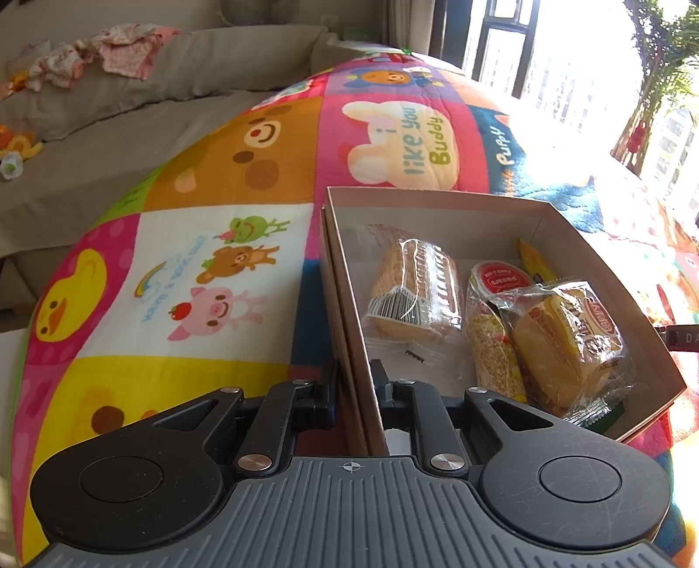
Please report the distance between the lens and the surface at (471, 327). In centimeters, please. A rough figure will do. approximately 19 centimetres
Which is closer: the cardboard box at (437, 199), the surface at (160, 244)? the cardboard box at (437, 199)
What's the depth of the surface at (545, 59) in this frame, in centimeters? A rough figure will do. approximately 186 centimetres
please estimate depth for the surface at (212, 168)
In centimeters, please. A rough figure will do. approximately 32 centimetres
